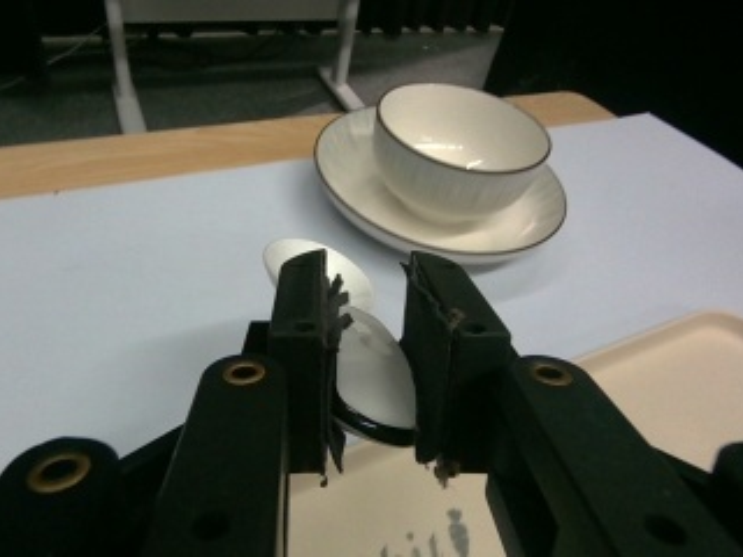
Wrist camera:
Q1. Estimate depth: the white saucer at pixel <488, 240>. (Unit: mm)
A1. 341 mm.

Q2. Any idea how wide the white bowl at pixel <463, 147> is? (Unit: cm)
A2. 11.1 cm.

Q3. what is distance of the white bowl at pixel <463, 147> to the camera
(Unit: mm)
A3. 373 mm.

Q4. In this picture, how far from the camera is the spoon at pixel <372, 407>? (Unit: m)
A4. 0.092 m.

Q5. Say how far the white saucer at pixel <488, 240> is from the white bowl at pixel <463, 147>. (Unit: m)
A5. 0.079 m.

